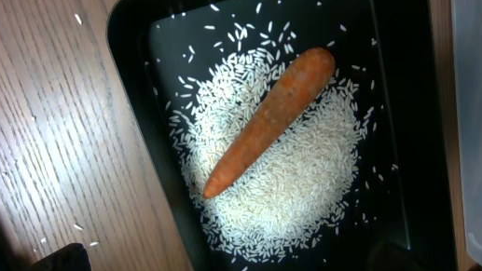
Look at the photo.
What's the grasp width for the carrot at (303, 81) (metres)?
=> 0.022 metres
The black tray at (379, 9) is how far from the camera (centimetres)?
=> 21.1 centimetres
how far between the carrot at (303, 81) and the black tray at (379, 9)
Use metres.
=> 0.083 metres
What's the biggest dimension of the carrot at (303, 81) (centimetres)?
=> 12.9 centimetres
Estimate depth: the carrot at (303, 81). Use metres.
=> 0.193 metres
